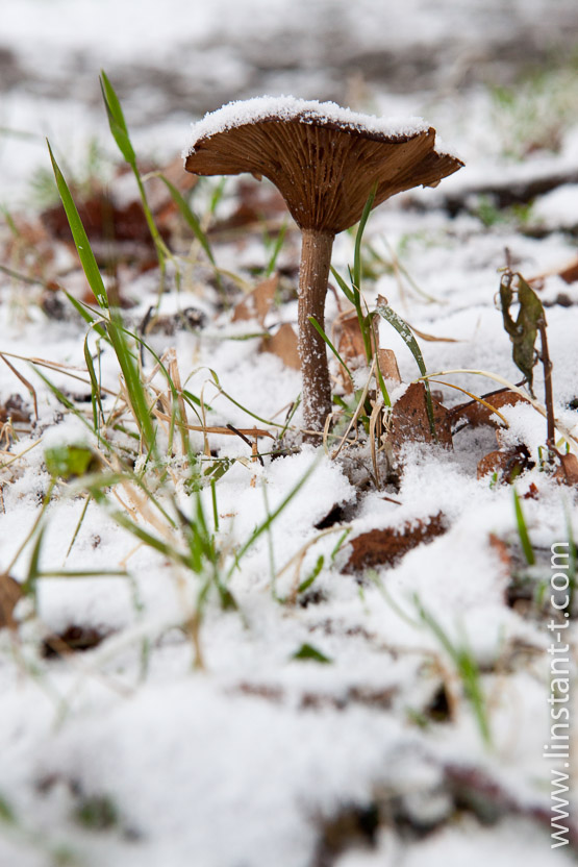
Prompt: How far away from the viewer does the green grass blade at (x=80, y=238) sit?
a: 7 cm b: 11 cm c: 19 cm
Response: c

Prompt: depth from camera for the small stick at (x=547, y=387)
a: 5 cm b: 9 cm c: 16 cm d: 3 cm
Response: c

Prompt: What is the direct line distance between the small stick at (x=547, y=387) and the green grass blade at (x=80, y=238)?
a: 5 cm b: 8 cm c: 16 cm d: 11 cm
Response: d

Prompt: What's the distance from my viewpoint to the dead leaf at (x=522, y=322)?
a: 30 cm b: 9 cm c: 16 cm
Response: c

Prompt: Less than 9 cm from the camera: is that where the mushroom at (x=318, y=188) is?
a: No b: Yes
Response: a

Prompt: Depth reading at the mushroom stem?
a: 19 cm b: 2 cm c: 5 cm d: 10 cm
Response: a

